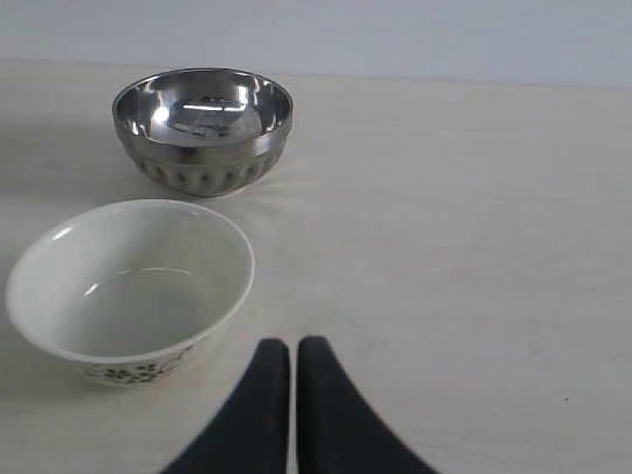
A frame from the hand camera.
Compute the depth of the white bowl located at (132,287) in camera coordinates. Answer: Close to 36.3 centimeters.
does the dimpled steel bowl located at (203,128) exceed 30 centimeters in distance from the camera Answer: yes
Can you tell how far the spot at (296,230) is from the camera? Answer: 43.0 centimeters from the camera.
